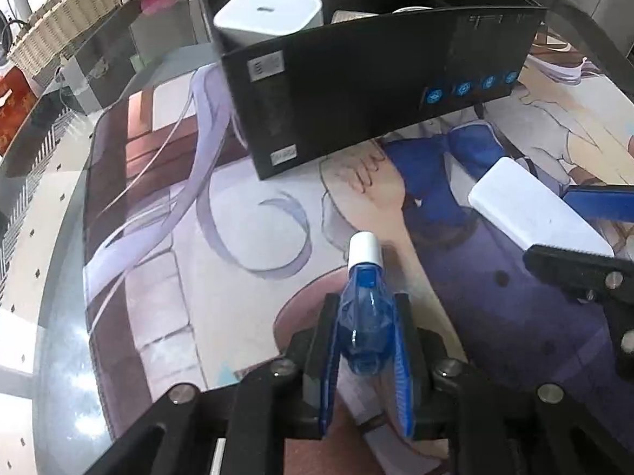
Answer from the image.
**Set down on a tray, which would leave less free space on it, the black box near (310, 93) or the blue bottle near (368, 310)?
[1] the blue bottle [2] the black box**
2

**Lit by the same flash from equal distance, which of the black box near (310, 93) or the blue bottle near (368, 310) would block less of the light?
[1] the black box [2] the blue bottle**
2

